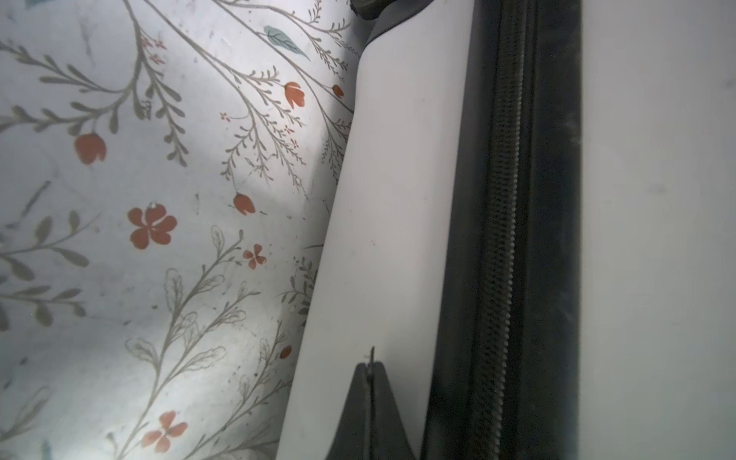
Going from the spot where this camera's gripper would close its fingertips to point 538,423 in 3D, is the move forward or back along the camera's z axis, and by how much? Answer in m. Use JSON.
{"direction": "back", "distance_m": 0.030}

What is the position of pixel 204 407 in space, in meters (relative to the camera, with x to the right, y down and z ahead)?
(-0.075, 0.076, 0.118)

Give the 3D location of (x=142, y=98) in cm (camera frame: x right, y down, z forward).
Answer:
(-9.2, -5.0, 10.5)

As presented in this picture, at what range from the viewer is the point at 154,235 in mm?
106

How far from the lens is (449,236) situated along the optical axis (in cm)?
9.2

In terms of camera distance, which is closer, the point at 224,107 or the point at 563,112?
the point at 563,112

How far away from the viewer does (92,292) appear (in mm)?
92

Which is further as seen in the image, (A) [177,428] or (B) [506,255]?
(A) [177,428]

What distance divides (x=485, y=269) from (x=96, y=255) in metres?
0.135

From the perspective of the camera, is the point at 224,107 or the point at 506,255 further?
the point at 224,107

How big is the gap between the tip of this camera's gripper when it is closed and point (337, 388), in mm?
24

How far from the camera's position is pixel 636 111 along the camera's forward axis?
0.066m

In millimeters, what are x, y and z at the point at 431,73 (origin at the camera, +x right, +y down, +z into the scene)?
(28, -65, 114)

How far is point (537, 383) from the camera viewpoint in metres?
0.066

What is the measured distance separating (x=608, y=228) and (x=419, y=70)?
0.097 metres

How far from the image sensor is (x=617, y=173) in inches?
2.57

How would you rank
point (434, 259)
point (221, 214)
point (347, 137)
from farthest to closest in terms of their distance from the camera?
point (347, 137), point (221, 214), point (434, 259)

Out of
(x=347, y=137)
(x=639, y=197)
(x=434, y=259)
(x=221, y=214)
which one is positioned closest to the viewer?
(x=639, y=197)

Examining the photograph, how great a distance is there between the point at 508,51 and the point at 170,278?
0.154m

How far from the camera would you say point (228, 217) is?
0.424ft

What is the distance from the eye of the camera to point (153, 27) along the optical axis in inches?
4.28

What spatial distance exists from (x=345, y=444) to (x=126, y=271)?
0.332 ft

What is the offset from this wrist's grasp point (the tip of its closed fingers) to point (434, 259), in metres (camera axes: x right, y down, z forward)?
(0.025, -0.041, 0.002)

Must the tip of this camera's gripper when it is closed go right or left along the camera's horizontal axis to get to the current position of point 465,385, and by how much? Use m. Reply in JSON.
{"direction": "right", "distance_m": 0.029}

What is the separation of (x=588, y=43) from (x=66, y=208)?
0.174 metres

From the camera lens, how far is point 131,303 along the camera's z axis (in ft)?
0.328

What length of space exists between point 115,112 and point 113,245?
0.156 feet
